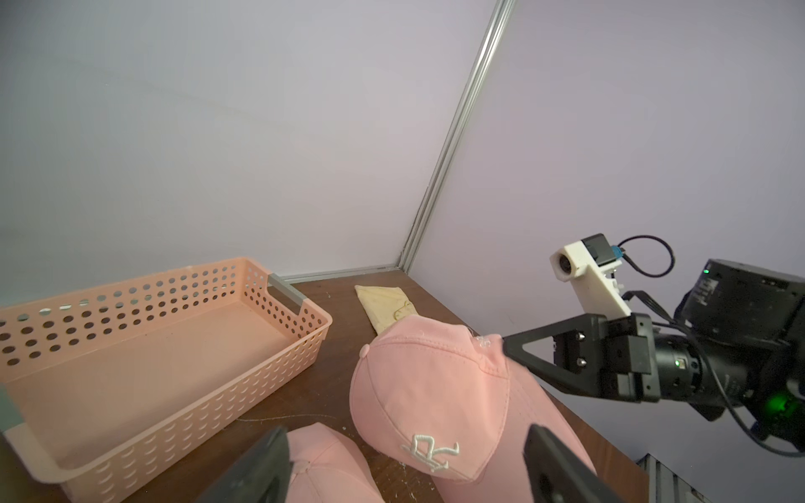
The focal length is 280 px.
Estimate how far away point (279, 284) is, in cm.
46.6
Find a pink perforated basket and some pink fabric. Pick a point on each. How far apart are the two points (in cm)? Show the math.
Pink perforated basket: at (135, 364), depth ~ 35.3 cm
Pink fabric: at (437, 383), depth ~ 22.3 cm
Difference in the image plane ~ 36.3 cm
Depth difference = 35.3 - 22.3 = 13.0 cm
Total distance = sqrt(difference in the image plane**2 + depth difference**2) = sqrt(36.3**2 + 13.0**2) = 38.6 cm
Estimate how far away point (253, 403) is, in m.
0.355
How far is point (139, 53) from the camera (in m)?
0.330
